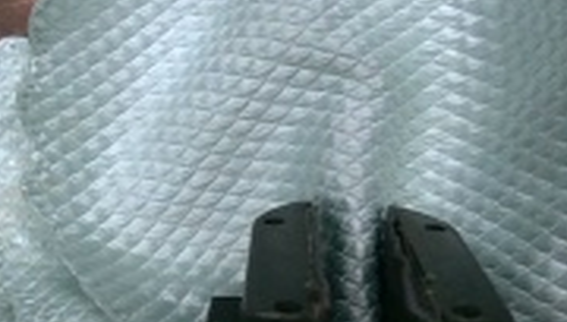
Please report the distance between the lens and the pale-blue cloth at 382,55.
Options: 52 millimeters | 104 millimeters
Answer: 104 millimeters
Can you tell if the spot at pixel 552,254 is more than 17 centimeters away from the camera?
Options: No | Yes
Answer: No
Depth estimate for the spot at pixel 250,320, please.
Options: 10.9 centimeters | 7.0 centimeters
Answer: 7.0 centimeters
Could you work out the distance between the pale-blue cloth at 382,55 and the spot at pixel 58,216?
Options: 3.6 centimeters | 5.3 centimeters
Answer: 5.3 centimeters
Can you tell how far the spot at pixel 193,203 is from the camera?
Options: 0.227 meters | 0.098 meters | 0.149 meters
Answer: 0.098 meters
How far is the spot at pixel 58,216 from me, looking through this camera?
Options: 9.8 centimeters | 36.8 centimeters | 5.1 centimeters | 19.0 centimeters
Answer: 9.8 centimeters
